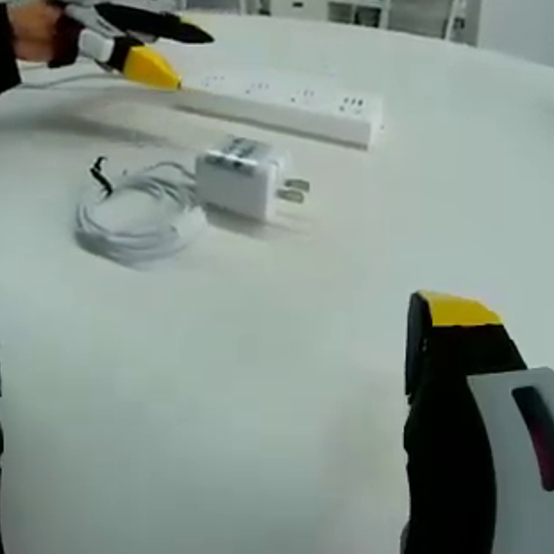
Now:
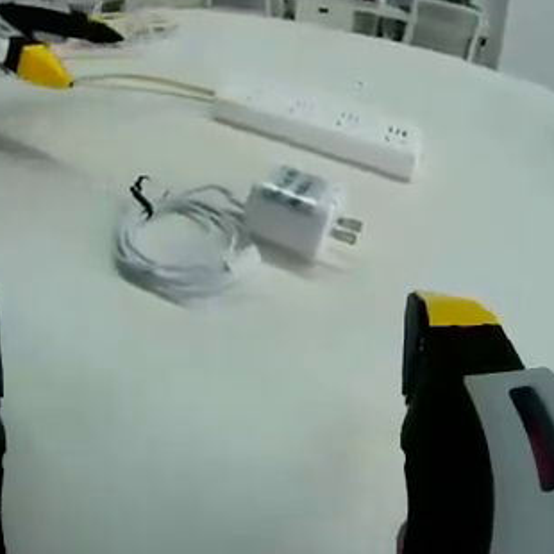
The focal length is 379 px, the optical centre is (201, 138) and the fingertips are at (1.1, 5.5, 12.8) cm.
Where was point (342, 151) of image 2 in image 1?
[299, 124]
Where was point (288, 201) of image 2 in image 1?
[232, 164]
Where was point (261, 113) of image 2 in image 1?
[220, 97]
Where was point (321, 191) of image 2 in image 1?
[264, 154]
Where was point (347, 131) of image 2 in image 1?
[303, 106]
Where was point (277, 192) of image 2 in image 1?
[221, 157]
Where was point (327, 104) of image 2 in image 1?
[283, 83]
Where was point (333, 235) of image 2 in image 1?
[279, 195]
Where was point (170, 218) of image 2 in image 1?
[129, 195]
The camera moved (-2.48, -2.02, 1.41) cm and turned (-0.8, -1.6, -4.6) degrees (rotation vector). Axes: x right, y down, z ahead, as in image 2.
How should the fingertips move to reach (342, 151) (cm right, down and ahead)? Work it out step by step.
Same point in image 1: (299, 124)
Lens distortion: too large to triangulate
Depth by eye ≈ 31.9 cm
Right of the camera ≈ 12.4 cm
Down from the camera ≈ 1.1 cm
Offset = (right, down, depth) - fingertips = (12.4, 1.1, 31.9) - (1.1, 5.5, 12.8) = (11.3, -4.4, 19.1) cm
If I closed now, would that point be between the fingertips? no
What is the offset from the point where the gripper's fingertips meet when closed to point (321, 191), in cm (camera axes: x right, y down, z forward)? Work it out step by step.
Same point in image 1: (264, 154)
Lens distortion: too large to triangulate
Depth by eye ≈ 20.1 cm
Right of the camera ≈ 6.6 cm
Down from the camera ≈ 3.0 cm
Offset = (right, down, depth) - fingertips = (6.6, 3.0, 20.1) - (1.1, 5.5, 12.8) = (5.5, -2.5, 7.3) cm
If I closed now, would that point be between the fingertips? no
